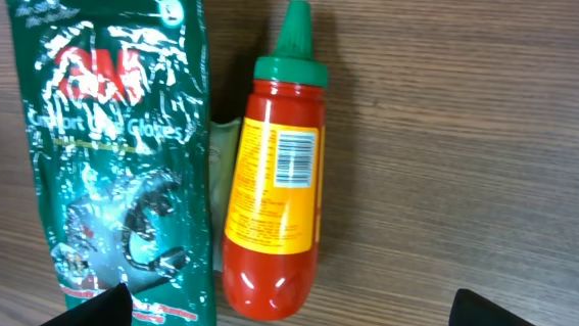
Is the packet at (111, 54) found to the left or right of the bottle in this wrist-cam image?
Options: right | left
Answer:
left
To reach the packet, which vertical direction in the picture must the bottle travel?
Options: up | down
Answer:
up
